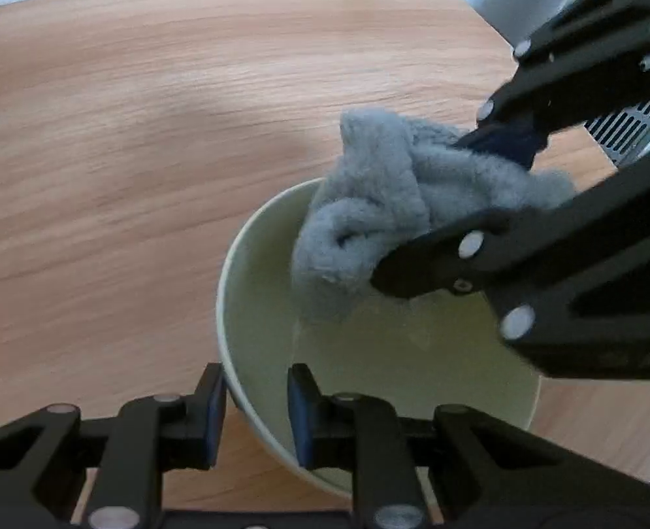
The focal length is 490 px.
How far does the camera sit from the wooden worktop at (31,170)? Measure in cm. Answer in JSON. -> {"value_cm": 22.6}
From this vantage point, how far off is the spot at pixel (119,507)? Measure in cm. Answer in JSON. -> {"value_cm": 5.8}
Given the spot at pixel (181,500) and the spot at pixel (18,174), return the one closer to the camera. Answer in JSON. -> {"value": "spot at pixel (181,500)"}
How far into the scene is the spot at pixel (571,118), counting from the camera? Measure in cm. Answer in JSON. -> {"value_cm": 12.2}
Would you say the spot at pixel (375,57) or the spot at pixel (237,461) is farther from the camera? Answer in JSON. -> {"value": "spot at pixel (375,57)"}
